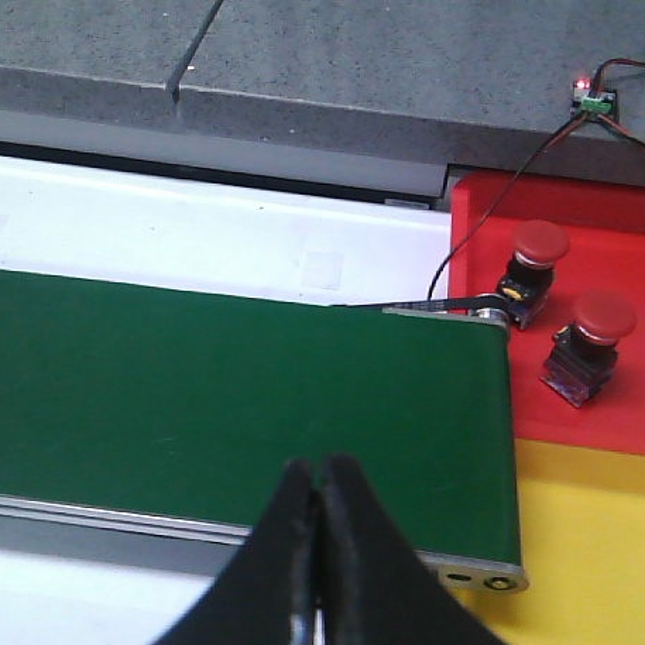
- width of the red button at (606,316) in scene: 36 mm.
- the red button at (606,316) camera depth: 423 mm.
